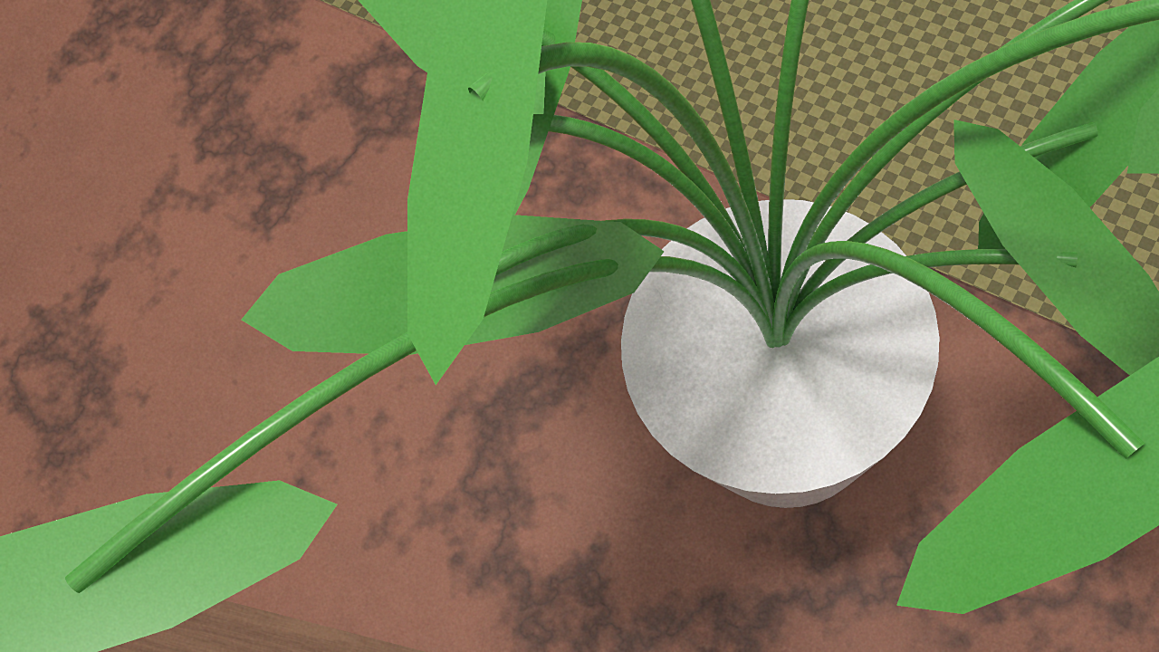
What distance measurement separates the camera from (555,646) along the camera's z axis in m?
0.449

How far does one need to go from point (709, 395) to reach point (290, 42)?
1.100 feet

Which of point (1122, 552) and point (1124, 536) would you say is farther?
point (1122, 552)

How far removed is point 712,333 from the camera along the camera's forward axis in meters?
0.383

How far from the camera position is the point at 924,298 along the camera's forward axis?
372 millimetres

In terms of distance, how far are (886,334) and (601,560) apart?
0.157m

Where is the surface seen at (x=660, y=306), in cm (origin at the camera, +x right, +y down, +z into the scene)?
(2.8, -0.7, 39.0)

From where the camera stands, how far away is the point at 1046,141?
0.291 metres

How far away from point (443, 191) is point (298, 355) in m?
0.364

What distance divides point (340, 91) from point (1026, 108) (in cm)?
89.1

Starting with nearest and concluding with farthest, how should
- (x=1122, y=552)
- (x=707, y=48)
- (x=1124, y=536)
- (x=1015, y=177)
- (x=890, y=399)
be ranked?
(x=1124, y=536) < (x=707, y=48) < (x=1015, y=177) < (x=890, y=399) < (x=1122, y=552)

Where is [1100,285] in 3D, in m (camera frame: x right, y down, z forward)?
(0.130, -0.010, 0.282)

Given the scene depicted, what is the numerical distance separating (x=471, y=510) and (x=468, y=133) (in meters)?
0.322

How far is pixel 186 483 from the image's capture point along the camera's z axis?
0.199m

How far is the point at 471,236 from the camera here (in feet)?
0.548

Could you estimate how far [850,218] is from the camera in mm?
388

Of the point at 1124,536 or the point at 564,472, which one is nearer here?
the point at 1124,536

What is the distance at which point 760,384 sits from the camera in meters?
0.373

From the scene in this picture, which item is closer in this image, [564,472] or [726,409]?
[726,409]

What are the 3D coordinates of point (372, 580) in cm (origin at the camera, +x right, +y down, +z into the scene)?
(-8.7, 10.7, 47.4)

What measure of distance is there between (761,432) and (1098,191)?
0.418 ft

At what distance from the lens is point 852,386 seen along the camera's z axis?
36.7cm

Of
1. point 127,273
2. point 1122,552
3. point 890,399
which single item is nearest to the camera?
point 890,399
